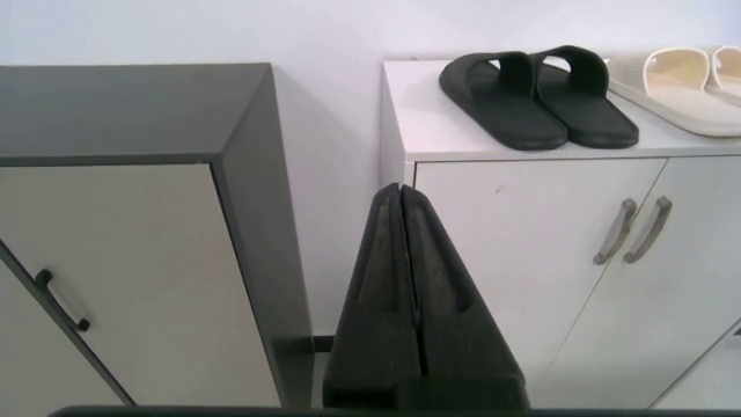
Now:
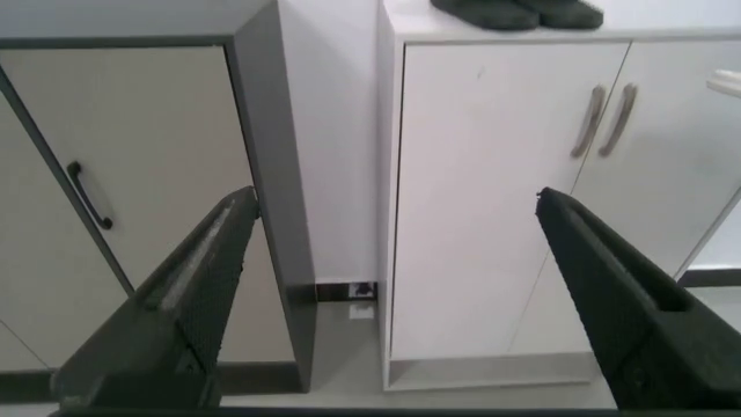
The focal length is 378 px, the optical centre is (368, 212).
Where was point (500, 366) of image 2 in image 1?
out of view
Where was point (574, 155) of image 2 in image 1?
[598, 262]
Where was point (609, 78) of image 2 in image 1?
[641, 192]
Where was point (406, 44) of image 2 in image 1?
[418, 162]
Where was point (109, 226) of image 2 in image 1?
[85, 327]
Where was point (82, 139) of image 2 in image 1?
[53, 249]
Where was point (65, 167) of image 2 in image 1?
[35, 277]
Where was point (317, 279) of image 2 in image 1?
[315, 332]
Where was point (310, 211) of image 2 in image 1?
[307, 269]
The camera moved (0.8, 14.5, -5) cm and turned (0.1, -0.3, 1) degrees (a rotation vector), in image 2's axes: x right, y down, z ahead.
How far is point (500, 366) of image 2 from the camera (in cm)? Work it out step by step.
Same point in image 1: out of view, so can't triangulate
Estimated depth ~ 99.7 cm
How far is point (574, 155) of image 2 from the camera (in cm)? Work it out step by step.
Same point in image 1: (598, 262)
Lens distortion: small
Corrected for the turn = (598, 262) rotated by (-0.1, 0.3, -1) degrees = (602, 259)
Parallax in y = 259 - 155 = 104 px
Pixels from centre = 259 - 212 = 47 px
Depth = (focal length * move down - pixels from centre * move ahead) / parallax = (378 * 14.5 - 47 * (-5)) / 104 = (5481 - (-235)) / 104 = 5716 / 104 = 55.0 cm
